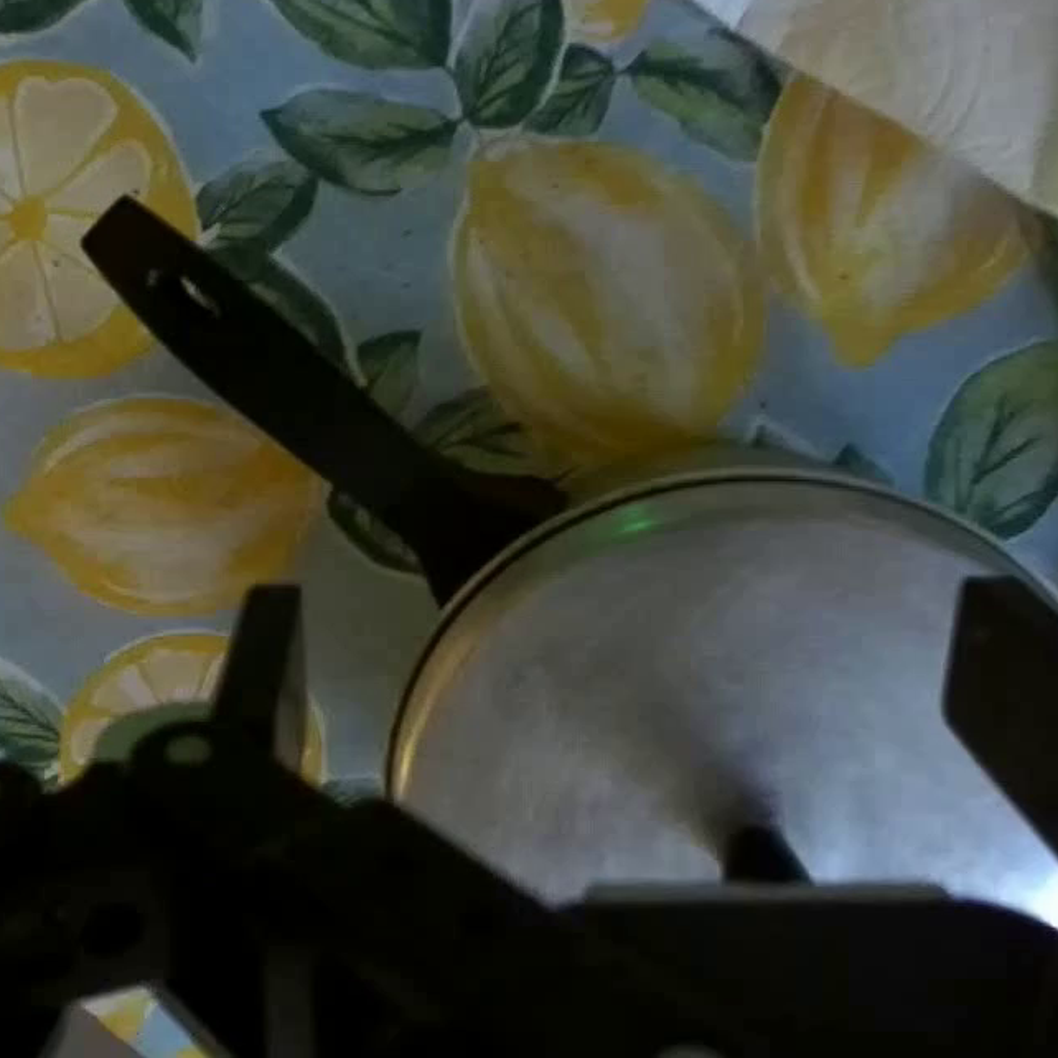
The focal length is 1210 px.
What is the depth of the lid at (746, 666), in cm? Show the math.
Real span: about 7.5 cm
Opposite edges: (738, 827), (756, 470)
Span in the image = sqrt((756 - 738)^2 + (827 - 470)^2) = 357 px
Distance = focal length * real span / span in the image = 1210 * 7.5 / 357 = 25.4 cm
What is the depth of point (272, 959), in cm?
9.6
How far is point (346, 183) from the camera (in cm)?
29.0
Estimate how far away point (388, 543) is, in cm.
32.1
